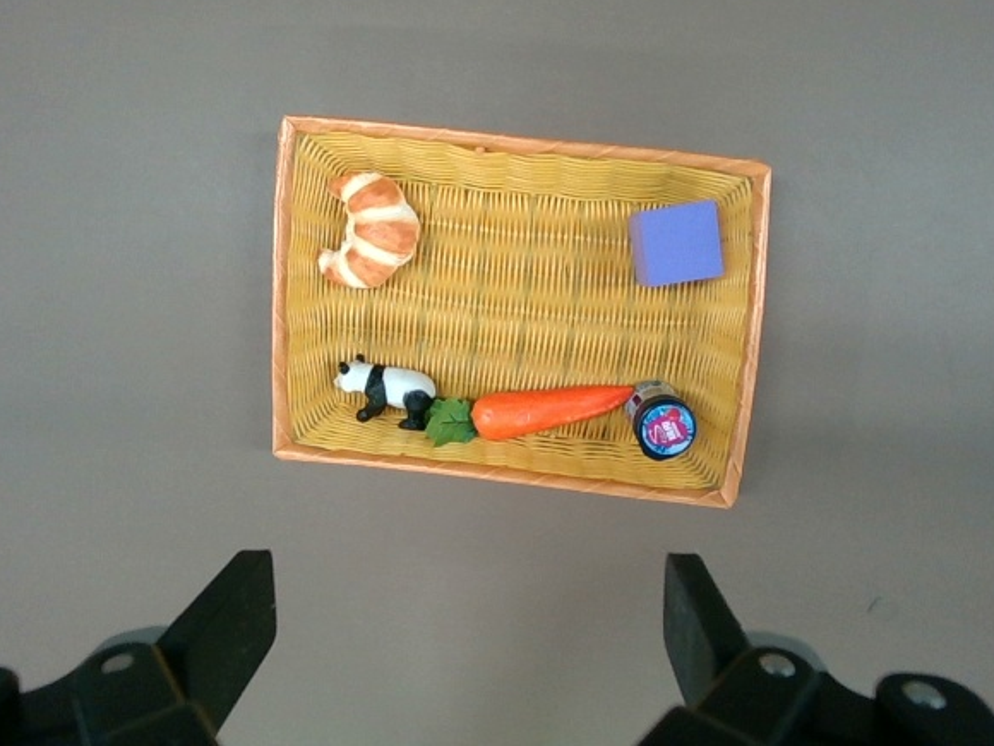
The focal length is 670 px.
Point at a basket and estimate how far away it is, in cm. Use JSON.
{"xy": [518, 295], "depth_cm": 60.2}
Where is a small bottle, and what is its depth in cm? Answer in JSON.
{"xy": [664, 424], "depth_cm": 51.7}
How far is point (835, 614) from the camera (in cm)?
62.6
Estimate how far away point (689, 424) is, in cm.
51.6
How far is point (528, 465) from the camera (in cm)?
57.3
